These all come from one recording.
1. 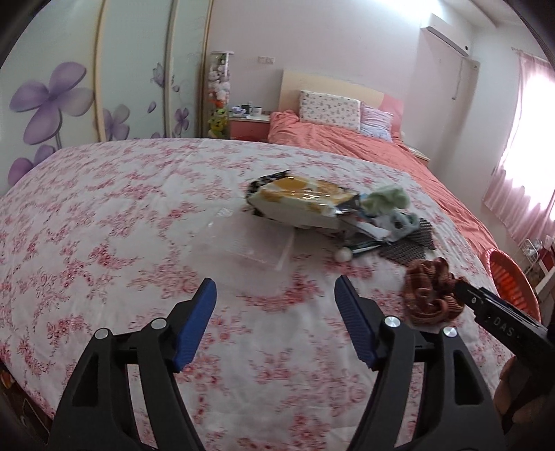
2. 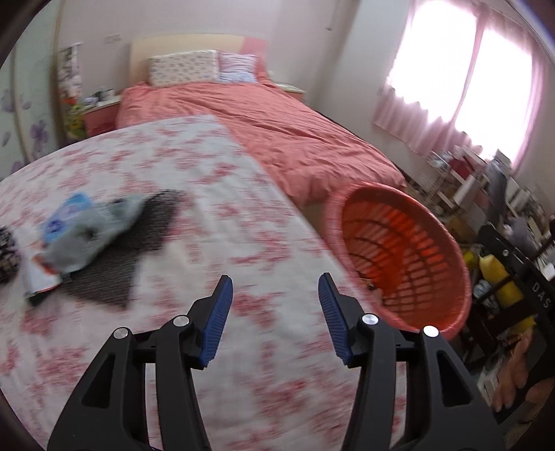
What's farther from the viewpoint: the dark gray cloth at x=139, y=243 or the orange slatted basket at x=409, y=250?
orange slatted basket
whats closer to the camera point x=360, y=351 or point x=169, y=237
point x=360, y=351
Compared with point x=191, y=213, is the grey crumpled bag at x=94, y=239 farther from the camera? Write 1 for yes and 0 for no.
0
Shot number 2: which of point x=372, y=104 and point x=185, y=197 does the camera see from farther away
point x=372, y=104
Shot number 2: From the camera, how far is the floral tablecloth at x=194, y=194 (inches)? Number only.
9.0
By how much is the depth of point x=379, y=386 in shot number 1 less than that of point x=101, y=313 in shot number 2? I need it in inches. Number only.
2.9
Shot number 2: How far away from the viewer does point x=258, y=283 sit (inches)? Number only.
6.8
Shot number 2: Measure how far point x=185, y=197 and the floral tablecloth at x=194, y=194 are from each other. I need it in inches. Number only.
0.5
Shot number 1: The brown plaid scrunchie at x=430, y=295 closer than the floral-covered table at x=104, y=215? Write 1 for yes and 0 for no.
1
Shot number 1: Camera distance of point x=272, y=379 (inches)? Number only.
4.9
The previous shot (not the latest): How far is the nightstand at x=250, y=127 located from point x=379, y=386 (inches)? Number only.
86.5
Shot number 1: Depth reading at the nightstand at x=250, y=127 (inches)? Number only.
77.2
